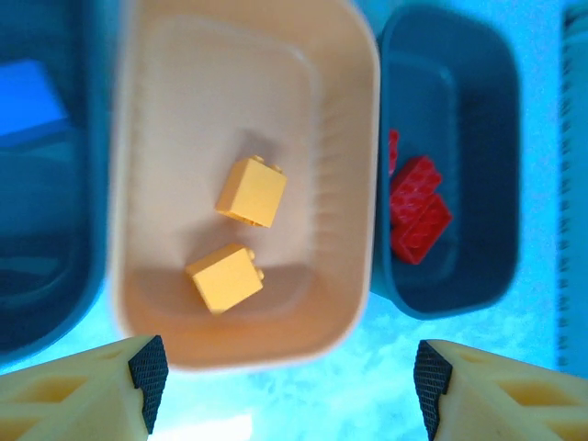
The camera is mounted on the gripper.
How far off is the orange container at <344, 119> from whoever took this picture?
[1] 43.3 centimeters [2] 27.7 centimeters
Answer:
2
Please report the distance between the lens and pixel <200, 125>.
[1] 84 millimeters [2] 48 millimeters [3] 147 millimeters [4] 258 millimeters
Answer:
4
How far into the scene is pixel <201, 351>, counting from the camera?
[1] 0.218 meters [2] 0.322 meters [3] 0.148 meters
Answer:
1
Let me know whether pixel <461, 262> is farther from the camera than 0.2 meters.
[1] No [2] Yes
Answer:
2
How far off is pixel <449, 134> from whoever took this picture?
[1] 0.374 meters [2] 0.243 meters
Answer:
1
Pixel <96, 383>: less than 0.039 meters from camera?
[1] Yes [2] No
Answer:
2
